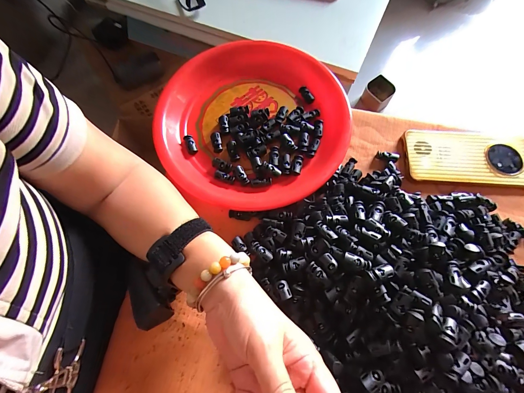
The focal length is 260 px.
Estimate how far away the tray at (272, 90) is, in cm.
35.2
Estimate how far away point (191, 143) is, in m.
0.345
